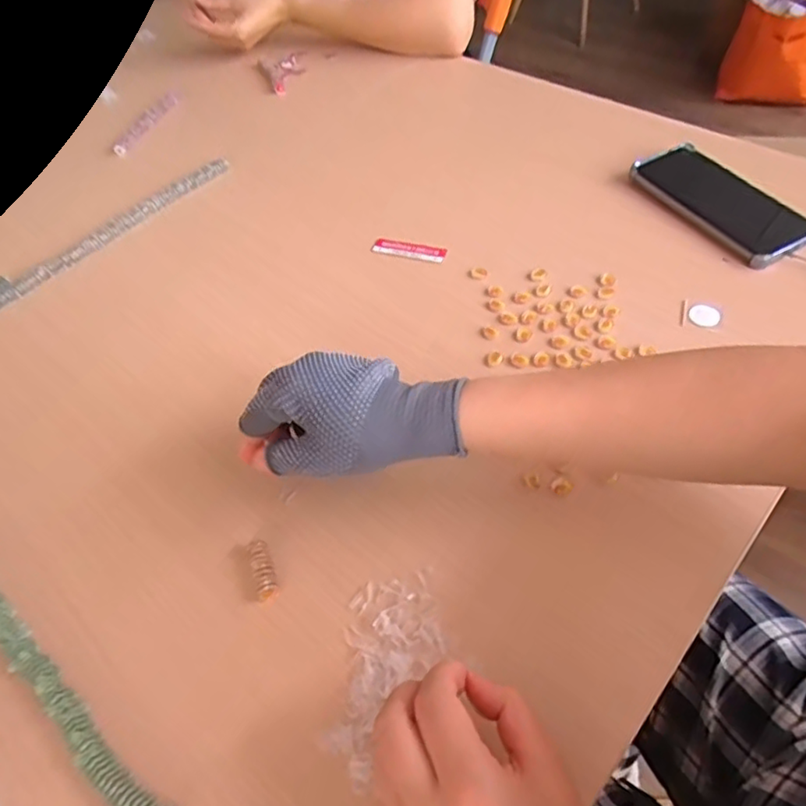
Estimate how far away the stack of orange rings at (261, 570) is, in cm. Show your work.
Endpoints: (256, 538), (269, 599)
Actual size ≈ 4.0 cm
Apparent size = √((269 − 256)² + (599 − 538)²) = 62 px
Focal length ≈ 610 px
Depth = focal length × actual size / apparent size = 610 × 4.0 / 62 = 39.4 cm
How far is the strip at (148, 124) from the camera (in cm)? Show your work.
Endpoints: (113, 153), (174, 93)
Actual size ≈ 10.7 cm
Apparent size = √((174 − 113)² + (153 − 93)²) = 86 px
Depth = focal length × actual size / apparent size = 610 × 10.7 / 86 = 75.9 cm
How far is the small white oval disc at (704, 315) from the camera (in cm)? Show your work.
Endpoints: (687, 315), (721, 315)
Actual size ≈ 2.8 cm
Apparent size = 721 − 687 = 34 px
Depth = focal length × actual size / apparent size = 610 × 2.8 / 34 = 50.2 cm
